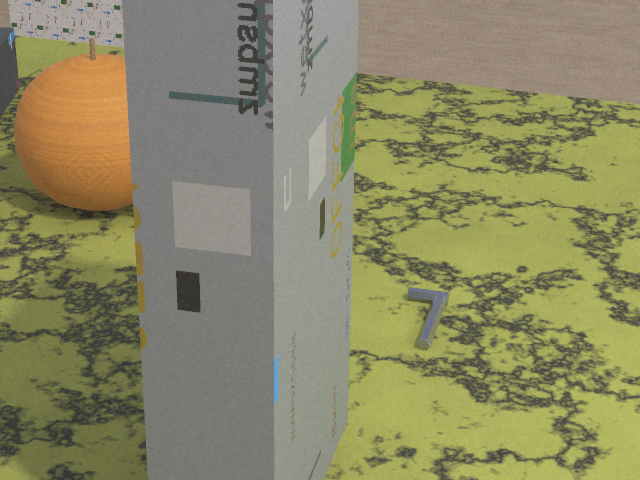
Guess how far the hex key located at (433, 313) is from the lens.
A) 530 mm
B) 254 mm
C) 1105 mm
A
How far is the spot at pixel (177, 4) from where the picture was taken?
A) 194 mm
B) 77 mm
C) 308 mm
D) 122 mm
C
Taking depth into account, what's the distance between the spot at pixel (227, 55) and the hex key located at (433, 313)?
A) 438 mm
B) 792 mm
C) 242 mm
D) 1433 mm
C
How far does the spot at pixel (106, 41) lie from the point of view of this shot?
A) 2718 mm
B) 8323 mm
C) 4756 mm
A
